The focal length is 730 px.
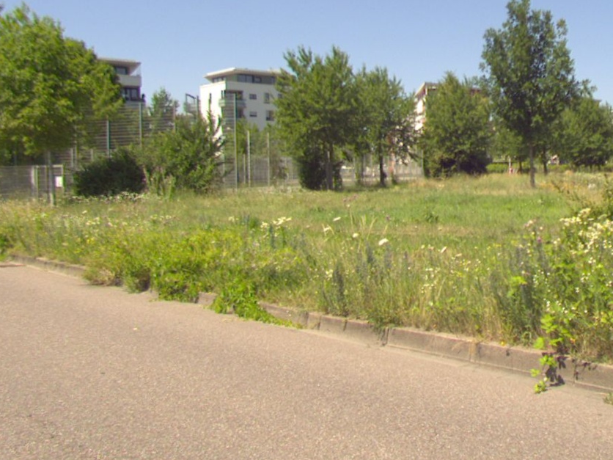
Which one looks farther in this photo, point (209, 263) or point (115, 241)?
point (115, 241)

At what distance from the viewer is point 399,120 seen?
5923 cm

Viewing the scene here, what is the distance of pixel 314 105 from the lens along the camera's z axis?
4452 centimetres

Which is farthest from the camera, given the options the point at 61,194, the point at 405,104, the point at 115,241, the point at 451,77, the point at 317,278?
the point at 451,77

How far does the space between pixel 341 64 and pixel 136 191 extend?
1884cm

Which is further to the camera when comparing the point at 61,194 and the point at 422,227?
the point at 61,194

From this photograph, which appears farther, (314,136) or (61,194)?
(314,136)

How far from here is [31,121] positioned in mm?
27022

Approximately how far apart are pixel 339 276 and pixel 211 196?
2417 centimetres

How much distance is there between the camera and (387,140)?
5957 cm

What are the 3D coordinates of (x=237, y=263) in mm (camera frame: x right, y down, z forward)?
(-778, 379, 9108)

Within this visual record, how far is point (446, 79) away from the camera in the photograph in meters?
66.5

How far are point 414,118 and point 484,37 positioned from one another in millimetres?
25534

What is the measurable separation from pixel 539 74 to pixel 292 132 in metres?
17.0

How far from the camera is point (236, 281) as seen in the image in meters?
9.00

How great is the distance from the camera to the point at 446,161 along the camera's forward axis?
2579 inches

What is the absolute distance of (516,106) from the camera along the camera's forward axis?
1313 inches

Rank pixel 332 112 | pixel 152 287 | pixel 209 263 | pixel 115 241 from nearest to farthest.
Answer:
pixel 209 263
pixel 152 287
pixel 115 241
pixel 332 112

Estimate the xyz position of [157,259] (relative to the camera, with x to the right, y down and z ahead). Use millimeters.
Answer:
(-2055, 392, 11064)

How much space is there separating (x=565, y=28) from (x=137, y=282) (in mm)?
28573

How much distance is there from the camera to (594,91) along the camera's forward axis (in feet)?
109

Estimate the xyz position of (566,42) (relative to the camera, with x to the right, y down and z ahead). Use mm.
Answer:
(12436, -8716, 33109)

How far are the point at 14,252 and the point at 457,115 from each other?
4668cm
